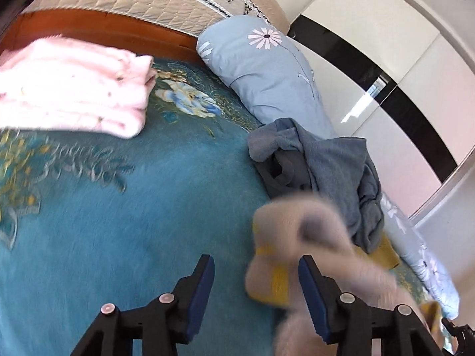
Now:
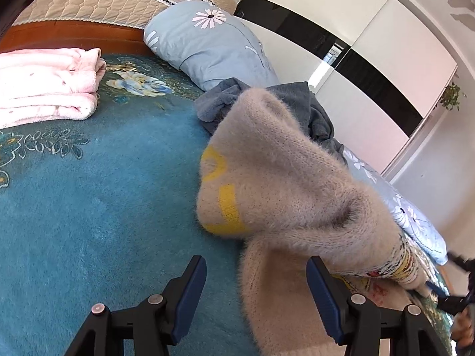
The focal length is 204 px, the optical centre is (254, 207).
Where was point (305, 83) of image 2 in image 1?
[363, 140]
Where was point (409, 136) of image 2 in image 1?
[442, 181]
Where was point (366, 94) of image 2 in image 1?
[407, 134]
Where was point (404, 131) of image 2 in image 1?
[438, 176]
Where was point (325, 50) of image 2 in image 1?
[370, 82]
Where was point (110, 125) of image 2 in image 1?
[156, 150]
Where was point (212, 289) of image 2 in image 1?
[249, 352]
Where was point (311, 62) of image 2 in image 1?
[355, 93]
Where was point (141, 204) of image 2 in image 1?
[188, 260]
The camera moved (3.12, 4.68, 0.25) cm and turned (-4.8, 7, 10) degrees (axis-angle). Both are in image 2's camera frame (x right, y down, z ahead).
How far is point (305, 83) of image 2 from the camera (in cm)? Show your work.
In image 1: (363, 140)
Lens distortion: too large to triangulate
Depth by eye: about 27.0 cm
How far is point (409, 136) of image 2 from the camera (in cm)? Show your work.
In image 1: (442, 181)
Lens distortion: too large to triangulate
Depth by eye: about 151.1 cm
